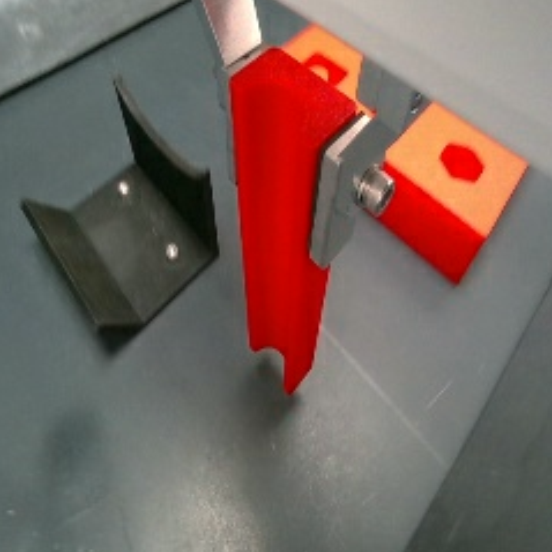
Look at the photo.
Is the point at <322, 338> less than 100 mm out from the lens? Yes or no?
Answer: No.
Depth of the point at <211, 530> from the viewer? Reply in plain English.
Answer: Around 221 mm.
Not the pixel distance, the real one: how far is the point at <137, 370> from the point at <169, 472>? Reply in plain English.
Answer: About 62 mm.
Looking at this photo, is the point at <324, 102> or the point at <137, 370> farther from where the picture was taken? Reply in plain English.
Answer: I think the point at <137, 370>.
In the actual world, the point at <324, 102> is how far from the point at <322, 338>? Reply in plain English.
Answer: About 181 mm apart.
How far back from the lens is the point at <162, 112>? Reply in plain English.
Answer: 391 mm or so.
